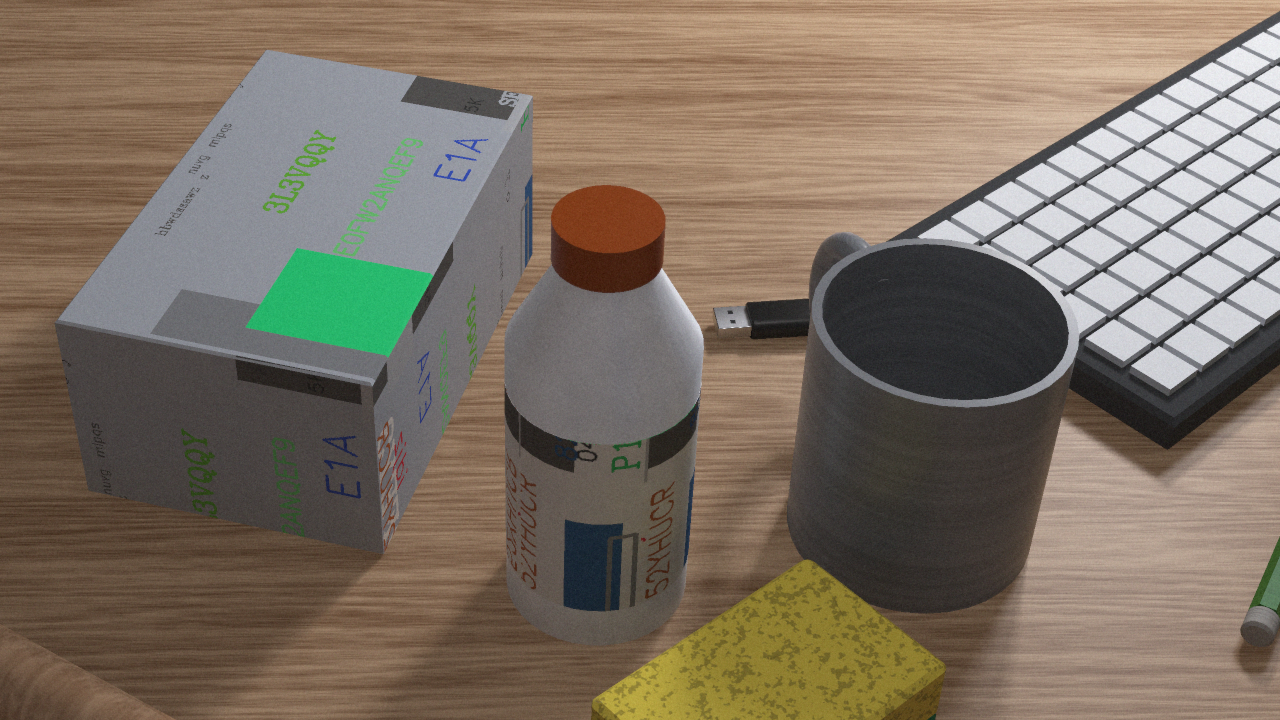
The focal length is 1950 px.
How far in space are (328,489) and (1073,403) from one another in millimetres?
257

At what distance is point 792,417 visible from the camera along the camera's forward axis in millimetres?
657

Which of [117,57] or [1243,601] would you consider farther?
[117,57]

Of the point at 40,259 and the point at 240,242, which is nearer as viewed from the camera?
the point at 240,242

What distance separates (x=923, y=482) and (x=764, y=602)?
5.7 centimetres

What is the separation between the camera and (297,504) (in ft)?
1.96

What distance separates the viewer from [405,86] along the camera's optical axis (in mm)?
675

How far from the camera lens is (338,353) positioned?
0.56 m

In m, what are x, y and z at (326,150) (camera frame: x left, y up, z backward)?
(0.104, 0.069, -0.644)

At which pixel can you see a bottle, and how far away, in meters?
(601, 426), 0.520 meters

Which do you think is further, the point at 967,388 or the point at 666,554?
the point at 967,388

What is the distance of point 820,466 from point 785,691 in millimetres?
77

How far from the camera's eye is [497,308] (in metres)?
0.68

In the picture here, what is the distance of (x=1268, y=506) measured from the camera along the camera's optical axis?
2.076 ft

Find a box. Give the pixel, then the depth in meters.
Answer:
(304, 300), 0.583 meters

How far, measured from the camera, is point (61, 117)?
0.78m

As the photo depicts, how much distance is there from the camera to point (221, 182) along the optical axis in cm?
62.8

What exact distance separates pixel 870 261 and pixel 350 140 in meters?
0.18

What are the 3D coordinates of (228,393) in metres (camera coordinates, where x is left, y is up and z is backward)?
(0.121, -0.010, -0.573)
